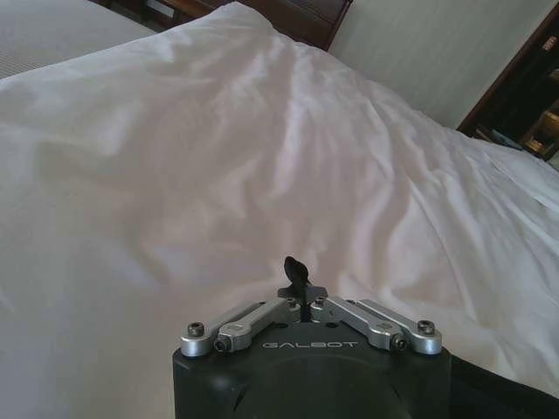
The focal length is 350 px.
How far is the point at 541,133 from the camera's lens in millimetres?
2071

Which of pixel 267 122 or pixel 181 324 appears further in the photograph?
pixel 267 122

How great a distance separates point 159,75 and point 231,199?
0.19 metres

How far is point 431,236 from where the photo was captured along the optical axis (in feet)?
1.36

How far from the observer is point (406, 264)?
13.88 inches

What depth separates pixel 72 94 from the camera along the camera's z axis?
0.909ft

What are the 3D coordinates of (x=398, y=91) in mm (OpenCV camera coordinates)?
(1073, -1119, 3137)

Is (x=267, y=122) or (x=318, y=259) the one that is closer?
(x=318, y=259)

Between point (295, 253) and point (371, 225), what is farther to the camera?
point (371, 225)

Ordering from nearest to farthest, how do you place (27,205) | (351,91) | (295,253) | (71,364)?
(71,364) < (27,205) < (295,253) < (351,91)

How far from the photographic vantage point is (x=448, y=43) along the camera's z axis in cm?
292.4

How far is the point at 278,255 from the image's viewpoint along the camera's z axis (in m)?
0.28

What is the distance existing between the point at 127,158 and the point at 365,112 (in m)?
0.62

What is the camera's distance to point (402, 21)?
285.0cm

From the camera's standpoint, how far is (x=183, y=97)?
15.14 inches

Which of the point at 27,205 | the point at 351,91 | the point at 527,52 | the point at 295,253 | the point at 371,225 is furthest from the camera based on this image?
the point at 527,52

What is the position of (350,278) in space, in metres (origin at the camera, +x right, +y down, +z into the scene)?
(0.062, 0.057, 0.306)

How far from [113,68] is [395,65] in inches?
124.65

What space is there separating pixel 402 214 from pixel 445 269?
0.09 meters

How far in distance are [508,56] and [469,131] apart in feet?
2.21

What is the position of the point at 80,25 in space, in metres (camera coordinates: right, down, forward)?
(-0.541, -0.507, 0.921)

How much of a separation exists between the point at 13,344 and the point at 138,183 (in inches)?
5.28

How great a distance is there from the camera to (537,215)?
0.80 meters
